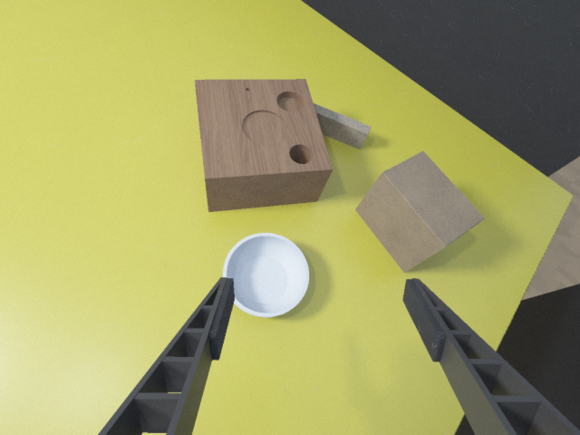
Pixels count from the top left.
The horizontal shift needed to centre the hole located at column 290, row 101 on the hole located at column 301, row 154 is 7.6 centimeters.
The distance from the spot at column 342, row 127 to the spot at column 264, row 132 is 13.0 centimeters.
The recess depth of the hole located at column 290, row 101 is 1.0 centimeters.
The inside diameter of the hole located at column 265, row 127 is 5.1 centimeters.
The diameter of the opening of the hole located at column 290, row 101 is 3.3 centimeters.
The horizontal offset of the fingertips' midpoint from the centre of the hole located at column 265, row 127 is 22.4 centimeters.
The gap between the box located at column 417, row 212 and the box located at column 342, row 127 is 7.3 centimeters.
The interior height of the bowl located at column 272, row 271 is 2.5 centimeters.
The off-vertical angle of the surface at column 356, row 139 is 0°.
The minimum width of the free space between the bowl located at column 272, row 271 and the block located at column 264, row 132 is 4.6 centimeters.
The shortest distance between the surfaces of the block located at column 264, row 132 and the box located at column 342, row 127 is 0.4 centimeters.
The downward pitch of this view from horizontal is 62°.
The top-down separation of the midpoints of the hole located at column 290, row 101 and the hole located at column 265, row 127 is 5.2 centimeters.
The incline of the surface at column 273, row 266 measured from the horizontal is 0°.
